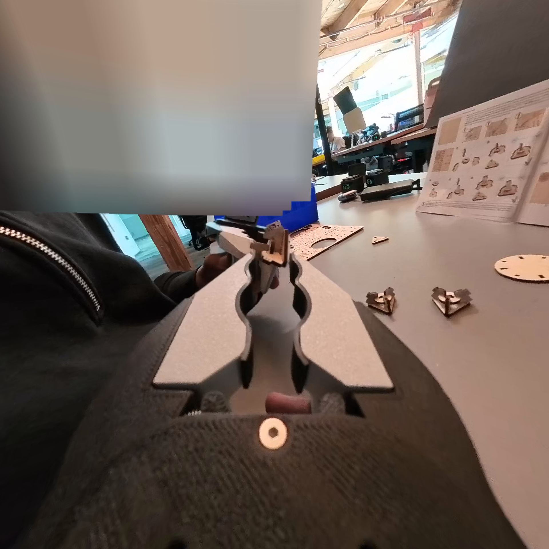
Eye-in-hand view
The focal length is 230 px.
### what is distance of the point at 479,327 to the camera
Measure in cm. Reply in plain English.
19.6 centimeters.

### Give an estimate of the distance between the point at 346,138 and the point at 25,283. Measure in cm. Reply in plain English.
Looks like 480.1 centimeters.

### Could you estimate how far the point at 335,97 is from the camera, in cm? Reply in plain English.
Its depth is about 253.5 centimeters.

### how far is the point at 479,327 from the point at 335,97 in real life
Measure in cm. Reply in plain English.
Roughly 311.0 centimeters.

